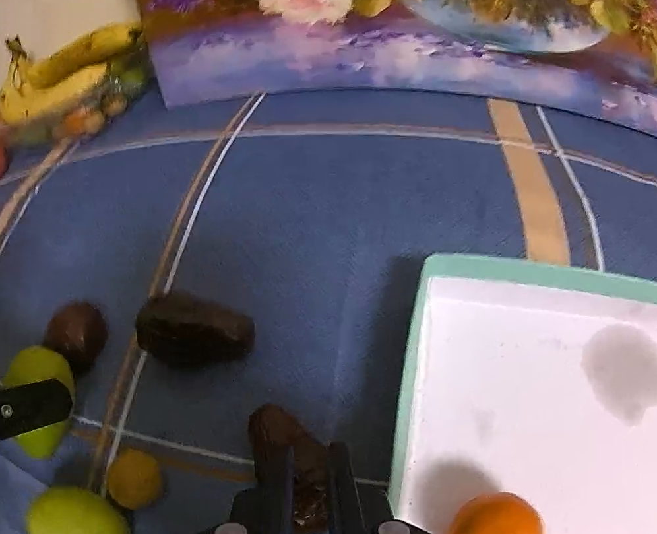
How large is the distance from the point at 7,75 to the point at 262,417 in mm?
533

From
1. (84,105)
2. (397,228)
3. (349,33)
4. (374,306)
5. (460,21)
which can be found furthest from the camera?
(84,105)

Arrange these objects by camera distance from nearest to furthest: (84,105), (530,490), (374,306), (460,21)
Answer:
1. (530,490)
2. (374,306)
3. (460,21)
4. (84,105)

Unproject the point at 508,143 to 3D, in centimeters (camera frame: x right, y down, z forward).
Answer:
(12.2, -9.0, 25.3)

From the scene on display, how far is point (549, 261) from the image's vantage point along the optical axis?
0.613 ft

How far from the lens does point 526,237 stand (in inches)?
7.76

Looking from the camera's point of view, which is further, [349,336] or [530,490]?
[349,336]

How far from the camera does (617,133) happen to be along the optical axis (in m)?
0.268

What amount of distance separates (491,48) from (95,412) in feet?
1.191

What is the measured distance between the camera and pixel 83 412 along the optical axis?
6.78 inches

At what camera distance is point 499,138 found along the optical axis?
0.843 ft

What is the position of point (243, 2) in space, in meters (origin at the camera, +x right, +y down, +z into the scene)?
(-0.063, -0.223, 0.279)

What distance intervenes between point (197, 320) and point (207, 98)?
0.849ft

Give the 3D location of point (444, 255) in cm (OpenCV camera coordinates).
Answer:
(4.8, -0.6, 16.5)

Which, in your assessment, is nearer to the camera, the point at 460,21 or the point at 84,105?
the point at 460,21

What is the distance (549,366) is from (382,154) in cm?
16.2

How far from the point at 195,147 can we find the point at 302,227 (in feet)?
0.429

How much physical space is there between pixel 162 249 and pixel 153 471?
0.133 meters

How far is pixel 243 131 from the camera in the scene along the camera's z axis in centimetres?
29.5

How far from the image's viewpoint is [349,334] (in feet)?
0.595

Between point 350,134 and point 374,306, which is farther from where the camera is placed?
point 350,134

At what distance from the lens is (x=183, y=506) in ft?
0.462

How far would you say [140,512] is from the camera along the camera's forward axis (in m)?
0.140
